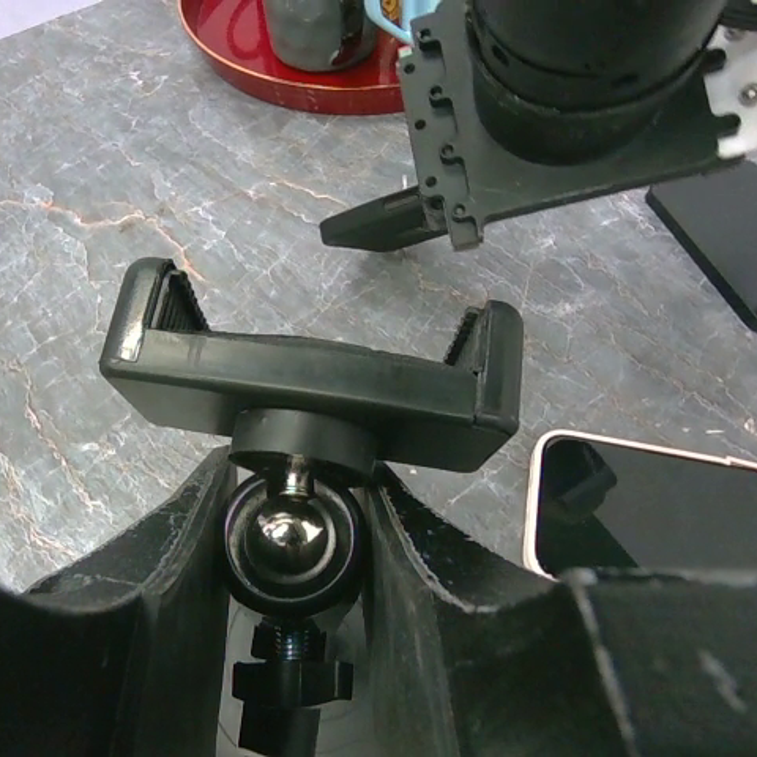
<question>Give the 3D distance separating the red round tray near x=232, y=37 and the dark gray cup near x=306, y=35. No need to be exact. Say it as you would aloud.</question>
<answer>four inches</answer>
